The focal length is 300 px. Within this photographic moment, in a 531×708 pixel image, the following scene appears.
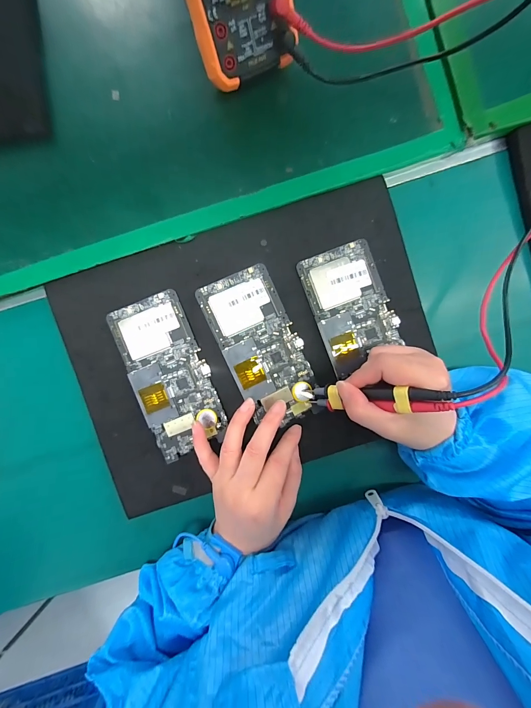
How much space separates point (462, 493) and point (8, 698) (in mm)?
1630

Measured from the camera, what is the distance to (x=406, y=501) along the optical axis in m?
0.277

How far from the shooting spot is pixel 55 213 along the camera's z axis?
286mm

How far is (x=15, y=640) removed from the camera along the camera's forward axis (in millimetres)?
795

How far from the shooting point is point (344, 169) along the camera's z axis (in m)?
0.291

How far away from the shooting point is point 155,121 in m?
0.287

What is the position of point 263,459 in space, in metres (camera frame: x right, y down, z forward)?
(-0.002, 0.089, 0.256)

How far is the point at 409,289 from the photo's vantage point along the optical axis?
0.303 meters

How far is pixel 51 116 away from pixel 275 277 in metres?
0.256

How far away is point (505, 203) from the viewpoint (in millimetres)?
306

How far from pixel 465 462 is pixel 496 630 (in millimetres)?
125

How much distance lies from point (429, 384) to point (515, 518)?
0.584ft

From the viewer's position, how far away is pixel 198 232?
0.968 ft

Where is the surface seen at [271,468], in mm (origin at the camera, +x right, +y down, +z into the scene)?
(5, 95, 252)

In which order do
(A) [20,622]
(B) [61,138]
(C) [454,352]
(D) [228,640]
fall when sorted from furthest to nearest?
1. (A) [20,622]
2. (C) [454,352]
3. (B) [61,138]
4. (D) [228,640]

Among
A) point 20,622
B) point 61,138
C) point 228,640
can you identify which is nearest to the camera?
point 228,640

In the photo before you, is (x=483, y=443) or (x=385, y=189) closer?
(x=483, y=443)

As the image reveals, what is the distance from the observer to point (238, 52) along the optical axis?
0.829ft

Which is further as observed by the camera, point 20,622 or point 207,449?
point 20,622

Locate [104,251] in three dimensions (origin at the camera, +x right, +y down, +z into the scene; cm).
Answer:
(-15.3, -9.7, 28.9)

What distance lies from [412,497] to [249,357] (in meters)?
0.200

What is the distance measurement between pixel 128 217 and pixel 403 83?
0.938ft

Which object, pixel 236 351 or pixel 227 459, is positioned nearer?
pixel 227 459
